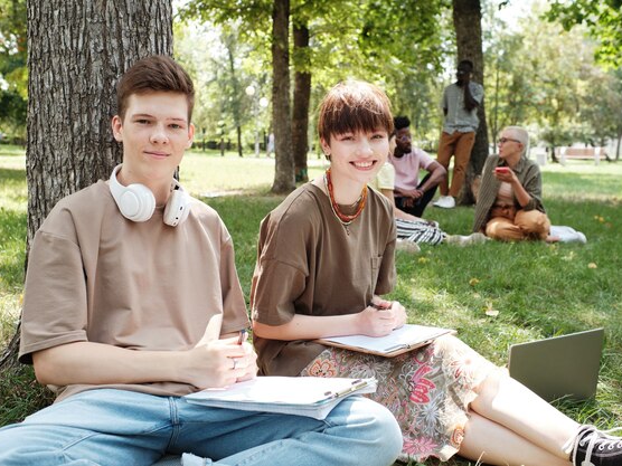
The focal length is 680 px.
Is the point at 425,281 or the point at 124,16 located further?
the point at 425,281

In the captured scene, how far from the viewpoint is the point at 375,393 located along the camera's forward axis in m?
2.70

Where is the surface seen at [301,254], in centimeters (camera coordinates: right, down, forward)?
(-4, 8, 271)

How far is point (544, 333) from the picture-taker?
14.0 ft

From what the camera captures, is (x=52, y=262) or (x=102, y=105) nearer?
(x=52, y=262)

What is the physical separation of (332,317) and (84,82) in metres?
1.47

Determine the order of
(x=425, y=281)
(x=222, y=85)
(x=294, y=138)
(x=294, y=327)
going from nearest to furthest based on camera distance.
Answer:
(x=294, y=327) → (x=425, y=281) → (x=294, y=138) → (x=222, y=85)

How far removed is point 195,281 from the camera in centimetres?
241

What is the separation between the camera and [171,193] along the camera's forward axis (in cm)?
240

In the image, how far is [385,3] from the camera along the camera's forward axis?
44.1 feet

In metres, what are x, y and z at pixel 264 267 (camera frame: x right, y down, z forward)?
(-0.18, 0.14, 2.72)

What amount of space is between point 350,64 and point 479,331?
1501 cm

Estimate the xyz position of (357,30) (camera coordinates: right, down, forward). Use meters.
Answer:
(1.08, -4.73, 16.01)

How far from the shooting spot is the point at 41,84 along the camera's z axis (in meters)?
2.99

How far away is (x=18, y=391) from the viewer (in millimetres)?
2955

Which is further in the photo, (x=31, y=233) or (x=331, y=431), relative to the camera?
(x=31, y=233)

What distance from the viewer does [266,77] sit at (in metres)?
43.5

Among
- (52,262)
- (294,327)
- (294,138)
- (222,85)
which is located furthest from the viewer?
(222,85)

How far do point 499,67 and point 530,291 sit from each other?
3240 cm

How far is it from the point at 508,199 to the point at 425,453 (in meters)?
5.39

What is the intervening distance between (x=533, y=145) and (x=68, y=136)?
48.6m

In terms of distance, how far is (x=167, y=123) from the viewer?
2.35 m

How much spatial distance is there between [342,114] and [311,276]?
0.67m
